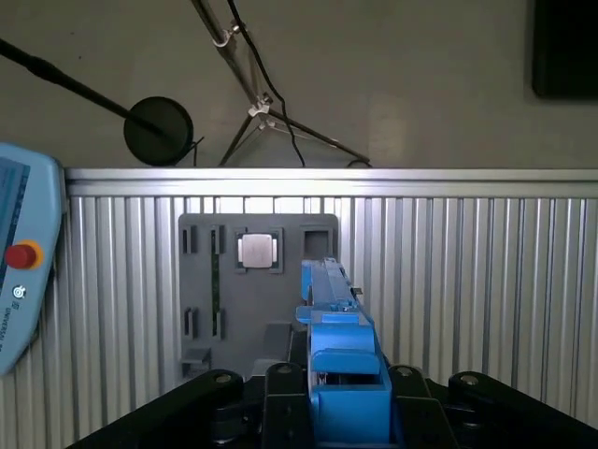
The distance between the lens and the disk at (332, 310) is 4.8 inches.
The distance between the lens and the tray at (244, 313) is 18.9 inches.
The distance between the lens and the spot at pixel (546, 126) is 50.1 inches.
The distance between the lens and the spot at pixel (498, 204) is 18.7 inches.
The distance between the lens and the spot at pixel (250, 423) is 3.7 inches.
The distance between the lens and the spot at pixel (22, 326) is 18.0 inches.
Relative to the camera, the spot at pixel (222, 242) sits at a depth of 18.5 inches.
